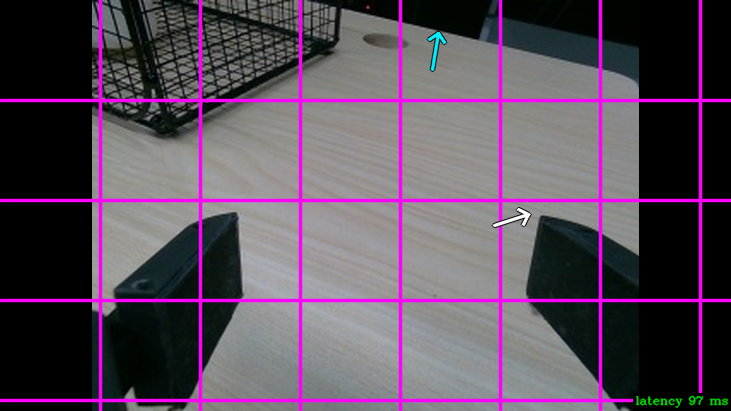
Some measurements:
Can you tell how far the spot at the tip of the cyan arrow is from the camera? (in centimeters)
approximately 43.6 centimetres
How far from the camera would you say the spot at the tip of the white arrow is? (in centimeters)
approximately 20.1 centimetres
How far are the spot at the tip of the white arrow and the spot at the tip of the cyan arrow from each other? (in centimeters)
approximately 31.2 centimetres
